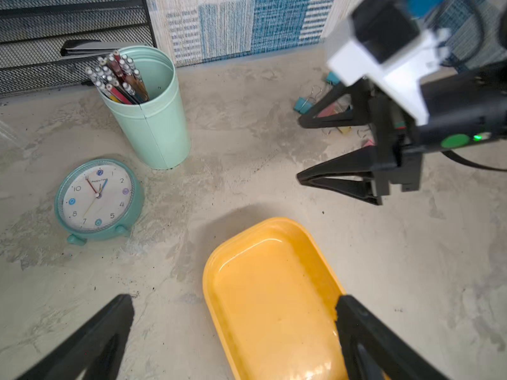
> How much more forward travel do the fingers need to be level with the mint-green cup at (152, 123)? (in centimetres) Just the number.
23.7
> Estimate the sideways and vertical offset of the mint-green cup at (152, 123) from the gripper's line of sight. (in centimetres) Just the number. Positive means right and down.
-11.6, -2.5
